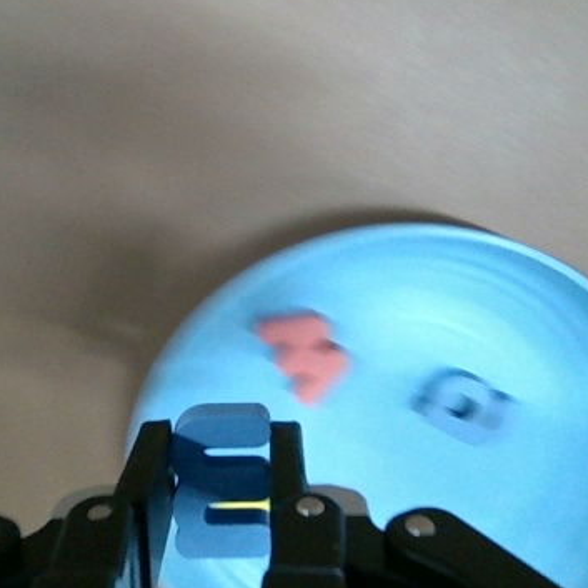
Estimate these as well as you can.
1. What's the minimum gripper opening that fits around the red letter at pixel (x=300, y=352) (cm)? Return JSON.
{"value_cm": 2.3}
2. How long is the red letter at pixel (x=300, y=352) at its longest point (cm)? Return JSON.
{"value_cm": 3.4}
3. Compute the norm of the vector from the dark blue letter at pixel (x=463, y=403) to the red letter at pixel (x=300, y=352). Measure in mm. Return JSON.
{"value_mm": 66}
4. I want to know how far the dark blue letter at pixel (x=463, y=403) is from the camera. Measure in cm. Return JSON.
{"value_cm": 24.3}
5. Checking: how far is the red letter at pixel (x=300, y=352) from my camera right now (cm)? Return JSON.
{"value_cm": 23.5}
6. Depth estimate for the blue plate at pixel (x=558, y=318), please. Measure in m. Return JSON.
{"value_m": 0.230}
